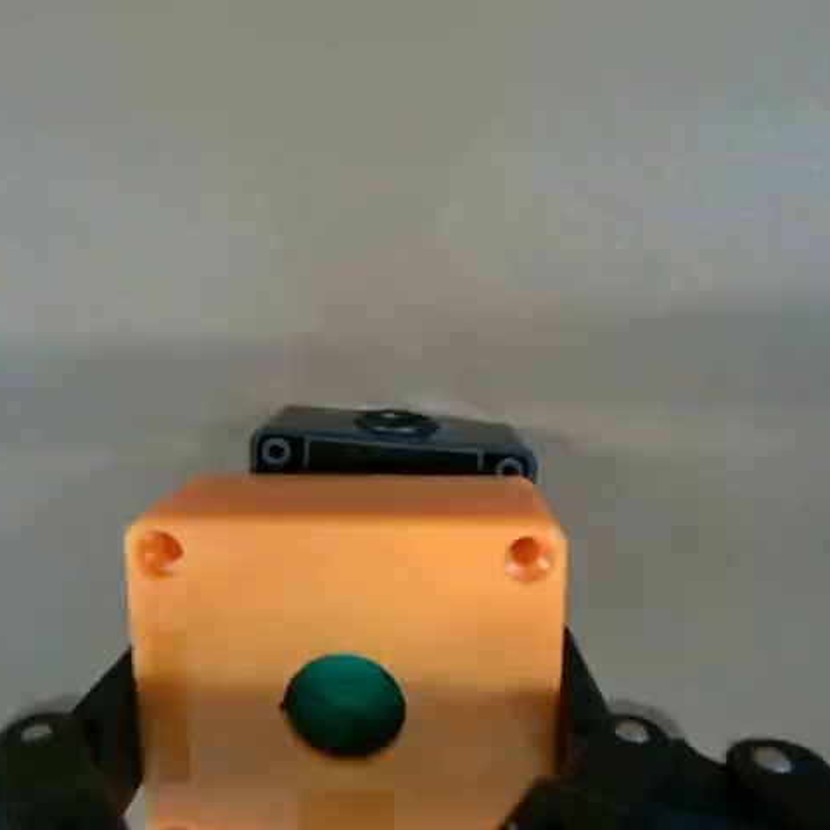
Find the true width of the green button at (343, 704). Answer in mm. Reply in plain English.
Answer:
It measures about 20 mm.
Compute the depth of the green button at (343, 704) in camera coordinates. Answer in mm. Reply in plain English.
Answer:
Roughly 117 mm.
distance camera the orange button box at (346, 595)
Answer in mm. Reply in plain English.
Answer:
Depth: 114 mm.
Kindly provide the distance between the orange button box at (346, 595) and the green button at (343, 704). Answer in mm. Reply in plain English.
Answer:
It comes to 20 mm.
